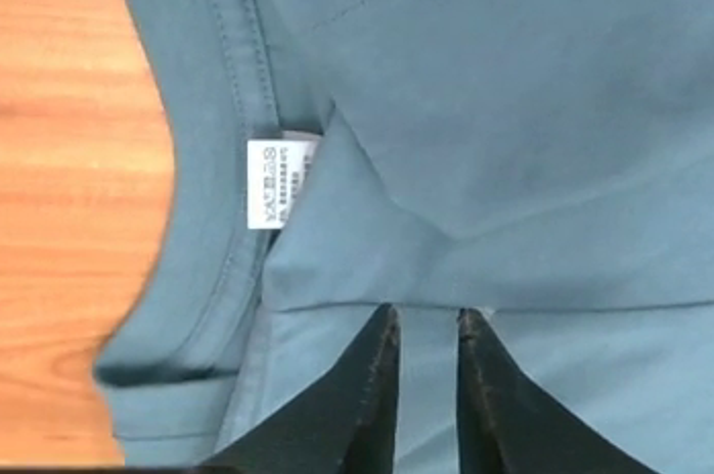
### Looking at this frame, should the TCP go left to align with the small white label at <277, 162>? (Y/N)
Y

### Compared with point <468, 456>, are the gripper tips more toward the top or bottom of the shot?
top

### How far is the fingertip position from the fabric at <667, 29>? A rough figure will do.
11 cm

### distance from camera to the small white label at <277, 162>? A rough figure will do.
21 cm

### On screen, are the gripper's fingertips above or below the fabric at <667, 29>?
below

